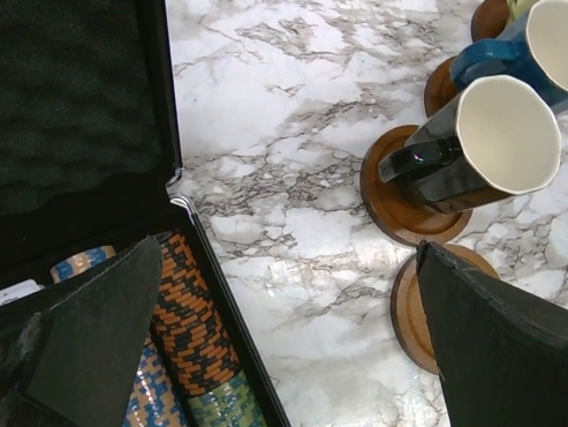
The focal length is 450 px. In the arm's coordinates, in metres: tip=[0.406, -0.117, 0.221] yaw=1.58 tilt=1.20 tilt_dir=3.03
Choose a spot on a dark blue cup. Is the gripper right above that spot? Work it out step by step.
Dark blue cup: pixel (555, 49)
Where the gripper would land: (222, 295)
Error right in the picture ≈ 0.225 m
Error up in the picture ≈ 0.178 m
Picture right, in the arm's axes = (cos(yaw), sin(yaw)) = (cos(1.58), sin(1.58)) = (-0.009, 1.000)
Picture up, in the arm's axes = (-sin(yaw), cos(yaw)) = (-1.000, -0.009)
Move = error right · picture right + error up · picture up = 0.225 · (-0.009, 1.000) + 0.178 · (-1.000, -0.009) = (-0.180, 0.223) m
Target = tip + move = (0.406, -0.117) + (-0.180, 0.223) = (0.226, 0.106) m
Distance to move = √((-0.180)² + 0.223²) = 0.287 m
Lined up (within 0.02 m)? 0.287 ≥ 0.02, so no
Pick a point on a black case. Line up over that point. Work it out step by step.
Black case: pixel (59, 150)
Where the gripper would land: (222, 295)
Error right in the picture ≈ -0.099 m
Error up in the picture ≈ 0.069 m
Picture right, in the arm's axes = (cos(yaw), sin(yaw)) = (cos(1.58), sin(1.58)) = (-0.009, 1.000)
Picture up, in the arm's axes = (-sin(yaw), cos(yaw)) = (-1.000, -0.009)
Move = error right · picture right + error up · picture up = -0.099 · (-0.009, 1.000) + 0.069 · (-1.000, -0.009) = (-0.068, -0.100) m
Target = tip + move = (0.406, -0.117) + (-0.068, -0.100) = (0.338, -0.217) m
Distance to move = √((-0.068)² + (-0.100)²) = 0.121 m
Already lined up (within 0.02 m)? 0.121 ≥ 0.02, so no
